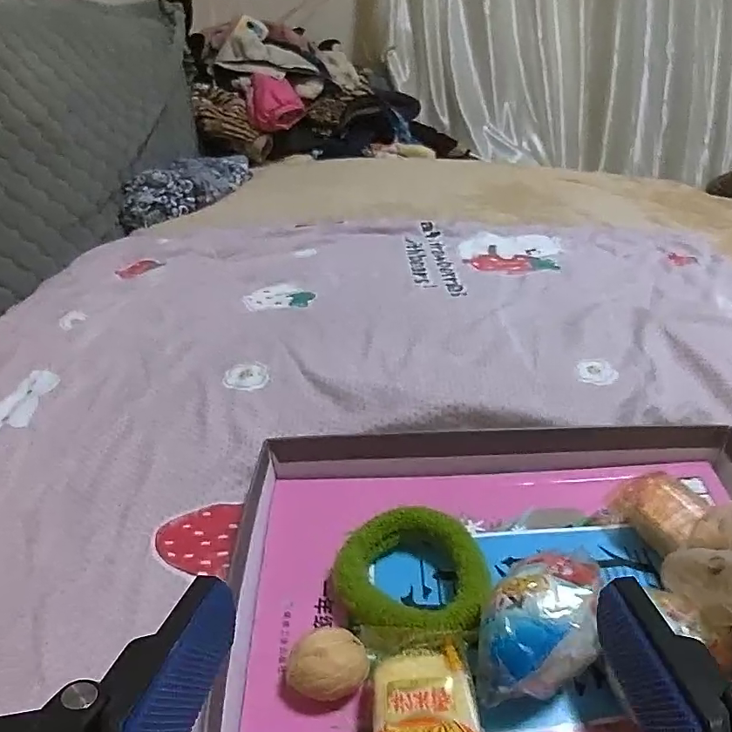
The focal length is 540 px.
breadth of the green scrunchie at (412, 523) (inches):
3
the lilac strawberry-print sheet at (30, 523) camera range (inches):
11
camera depth of the green scrunchie at (412, 523) (inches):
11
